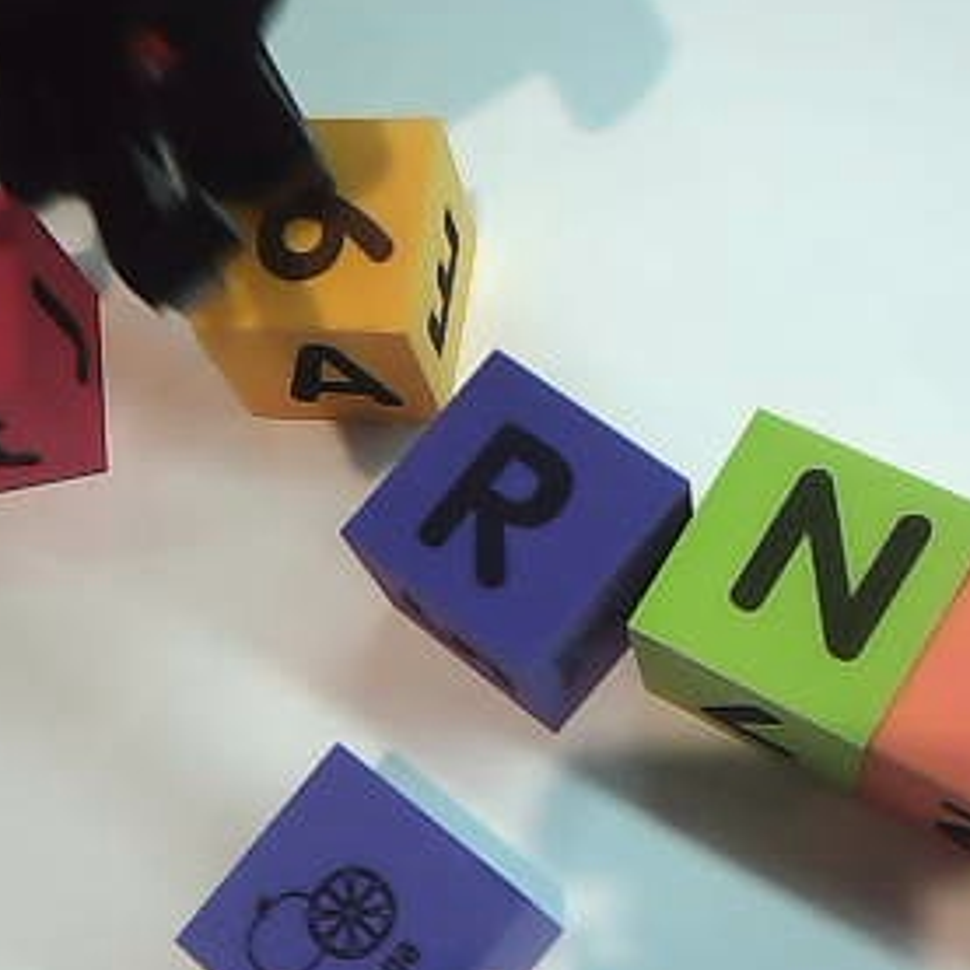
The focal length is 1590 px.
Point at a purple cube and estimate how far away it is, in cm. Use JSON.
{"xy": [520, 530], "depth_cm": 32.5}
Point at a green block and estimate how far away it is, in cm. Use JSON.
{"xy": [814, 572], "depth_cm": 30.9}
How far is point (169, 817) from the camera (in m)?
0.385
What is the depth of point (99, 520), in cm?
40.9
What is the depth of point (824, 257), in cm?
38.0
